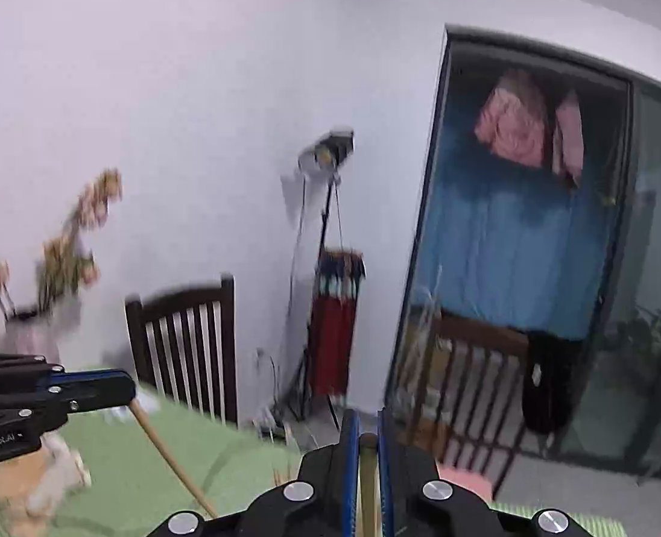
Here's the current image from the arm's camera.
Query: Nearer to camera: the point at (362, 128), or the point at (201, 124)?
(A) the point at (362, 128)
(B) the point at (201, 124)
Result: B
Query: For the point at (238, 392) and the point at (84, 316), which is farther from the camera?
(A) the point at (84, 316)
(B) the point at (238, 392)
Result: B
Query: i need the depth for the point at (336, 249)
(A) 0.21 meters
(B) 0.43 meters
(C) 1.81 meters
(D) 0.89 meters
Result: C
